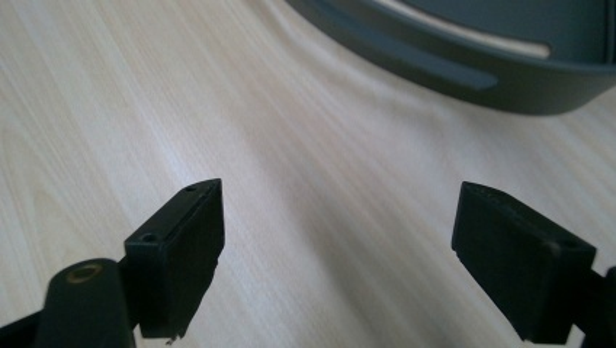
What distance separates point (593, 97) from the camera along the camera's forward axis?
0.13 m

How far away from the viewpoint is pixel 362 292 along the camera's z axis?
0.454 ft

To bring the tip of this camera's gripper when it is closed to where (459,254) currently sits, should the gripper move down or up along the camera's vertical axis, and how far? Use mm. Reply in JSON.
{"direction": "down", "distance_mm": 17}

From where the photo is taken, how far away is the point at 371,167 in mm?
146

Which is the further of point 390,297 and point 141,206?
point 141,206

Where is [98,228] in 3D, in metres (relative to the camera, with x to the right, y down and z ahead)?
(-0.107, 0.028, 0.160)

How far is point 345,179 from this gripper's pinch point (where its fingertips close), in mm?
36

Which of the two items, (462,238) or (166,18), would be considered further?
(166,18)

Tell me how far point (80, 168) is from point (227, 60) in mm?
97

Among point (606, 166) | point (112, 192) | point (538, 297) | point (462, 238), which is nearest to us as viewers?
point (538, 297)

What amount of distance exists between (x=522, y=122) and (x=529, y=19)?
0.162ft

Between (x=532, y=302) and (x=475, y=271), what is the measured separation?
0.062 feet

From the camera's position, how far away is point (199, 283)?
0.258ft

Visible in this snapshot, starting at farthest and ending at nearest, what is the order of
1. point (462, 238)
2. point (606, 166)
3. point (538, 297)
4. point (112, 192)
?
point (112, 192) > point (606, 166) > point (462, 238) > point (538, 297)

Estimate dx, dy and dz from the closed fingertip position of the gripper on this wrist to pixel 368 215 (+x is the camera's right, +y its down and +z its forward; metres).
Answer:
(0.019, 0.012, 0.030)

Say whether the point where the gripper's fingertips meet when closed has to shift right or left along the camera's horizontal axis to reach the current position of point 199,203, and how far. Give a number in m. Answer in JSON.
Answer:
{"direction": "left", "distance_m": 0.036}

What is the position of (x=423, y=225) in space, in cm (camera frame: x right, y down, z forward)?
(5.1, 2.3, 13.9)

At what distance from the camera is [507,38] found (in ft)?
0.48

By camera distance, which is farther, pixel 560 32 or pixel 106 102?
pixel 106 102

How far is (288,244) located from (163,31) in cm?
13.4

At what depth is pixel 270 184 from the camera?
5.95 inches

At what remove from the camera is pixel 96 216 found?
6.36 inches

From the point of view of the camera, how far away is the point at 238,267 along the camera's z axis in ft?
0.48

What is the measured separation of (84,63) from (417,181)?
0.19 meters

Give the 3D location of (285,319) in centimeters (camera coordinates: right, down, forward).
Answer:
(-1.0, 6.6, 14.1)

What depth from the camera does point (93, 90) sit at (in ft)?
0.57
